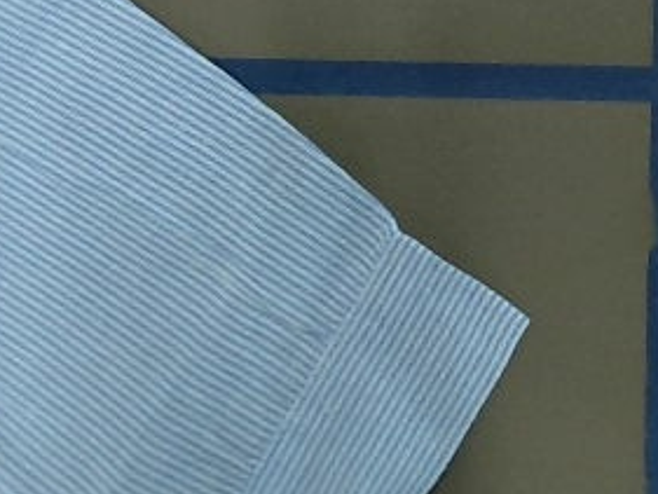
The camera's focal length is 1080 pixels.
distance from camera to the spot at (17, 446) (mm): 318
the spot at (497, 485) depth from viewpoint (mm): 300
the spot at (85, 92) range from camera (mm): 314
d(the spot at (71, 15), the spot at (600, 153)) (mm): 153
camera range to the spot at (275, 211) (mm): 303
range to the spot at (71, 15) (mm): 315
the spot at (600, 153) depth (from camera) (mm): 292
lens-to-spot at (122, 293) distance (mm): 315
